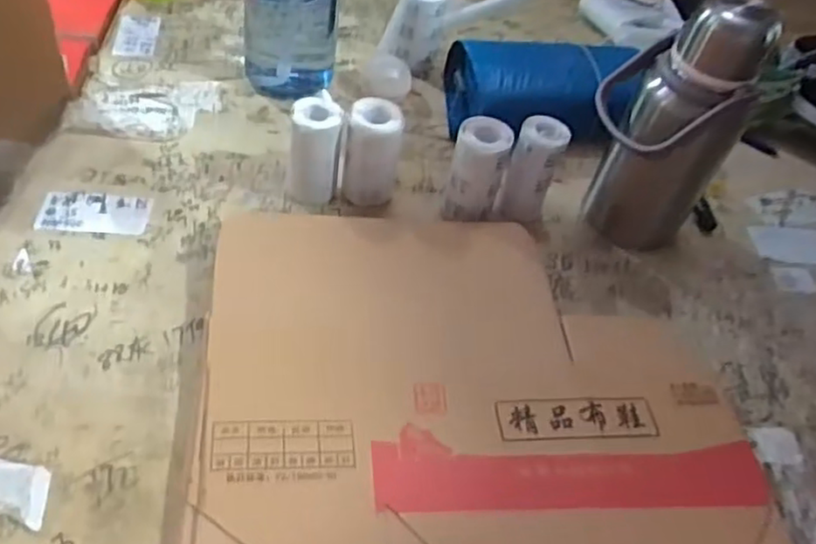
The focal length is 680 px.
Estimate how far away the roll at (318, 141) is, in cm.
66.5
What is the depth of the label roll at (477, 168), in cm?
66.5
